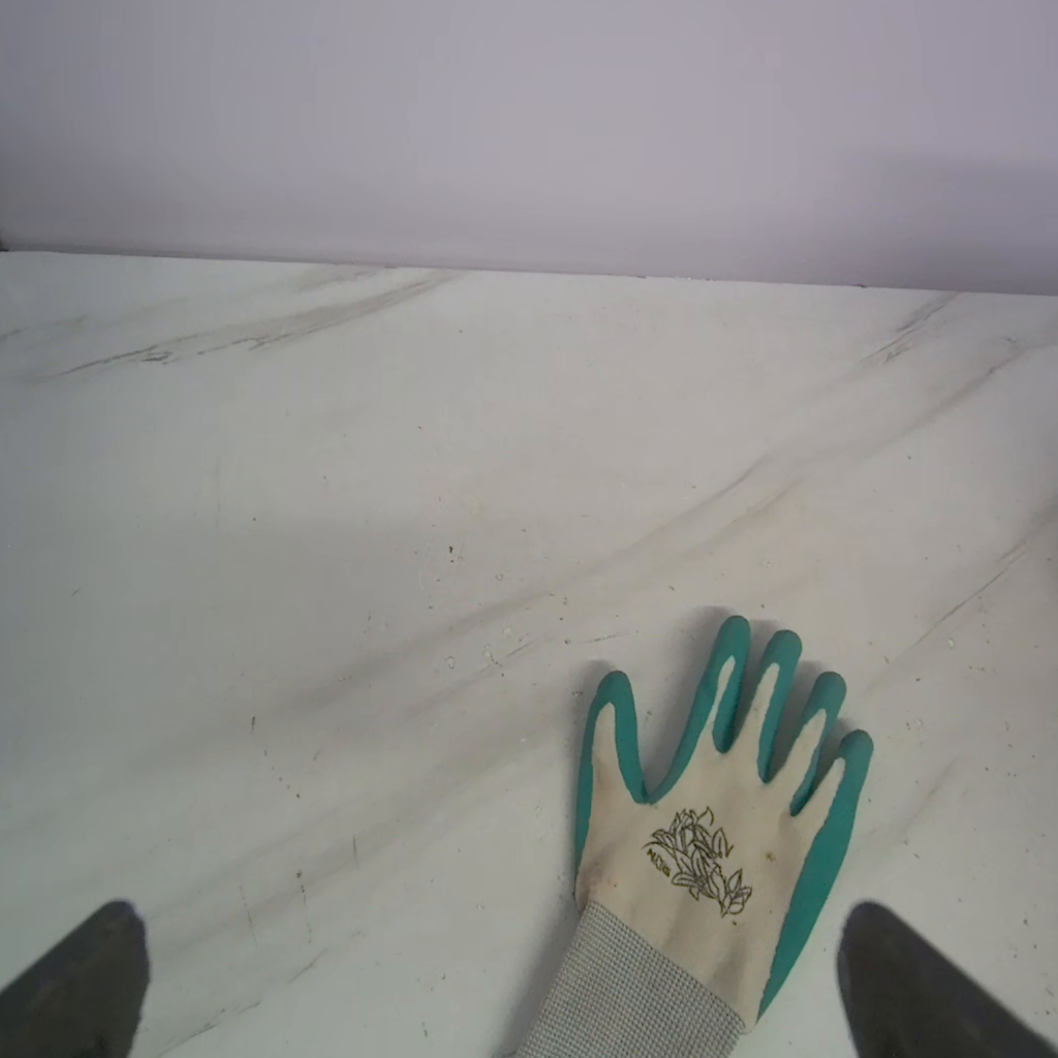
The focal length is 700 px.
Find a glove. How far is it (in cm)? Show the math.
Pixel: (713, 856)
Edges: (577, 870), (810, 931)
Apparent size = sqrt((810 - 577)^2 + (931 - 870)^2) = 241 px
Real size: about 10.0 cm
Depth = focal length * real size / apparent size = 700 * 10.0 / 241 = 29.0 cm
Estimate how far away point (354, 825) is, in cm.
30.6
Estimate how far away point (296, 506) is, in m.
0.39
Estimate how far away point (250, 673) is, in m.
0.34
